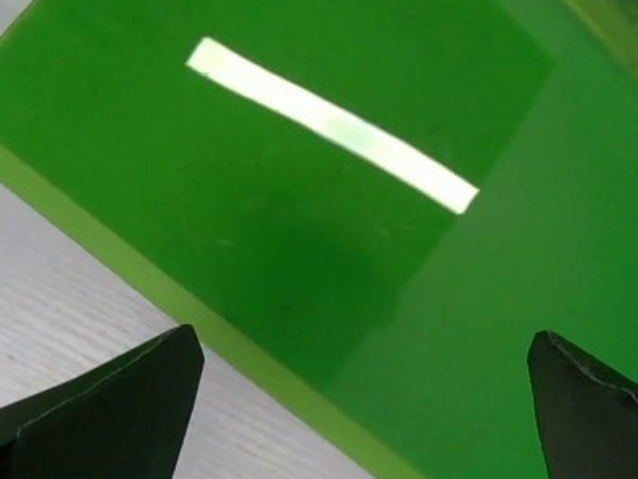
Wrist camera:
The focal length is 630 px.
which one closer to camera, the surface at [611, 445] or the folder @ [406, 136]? surface at [611, 445]
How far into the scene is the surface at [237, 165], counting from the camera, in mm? 249
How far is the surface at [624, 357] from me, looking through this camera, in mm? 265
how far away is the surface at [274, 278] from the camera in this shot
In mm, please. 253
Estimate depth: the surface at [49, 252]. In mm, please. 247
